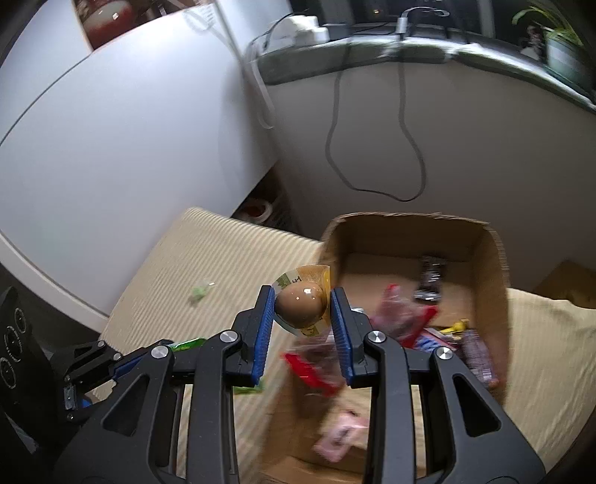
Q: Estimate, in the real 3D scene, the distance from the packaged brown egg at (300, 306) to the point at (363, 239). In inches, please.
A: roughly 6.0 inches
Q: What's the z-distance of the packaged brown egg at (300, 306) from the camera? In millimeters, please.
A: roughly 117 millimeters
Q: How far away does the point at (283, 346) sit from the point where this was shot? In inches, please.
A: roughly 8.9 inches
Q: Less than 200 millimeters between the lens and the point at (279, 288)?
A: yes
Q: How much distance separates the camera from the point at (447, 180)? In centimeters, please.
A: roughly 43.0 centimeters
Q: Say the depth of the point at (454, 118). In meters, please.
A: roughly 0.315 meters
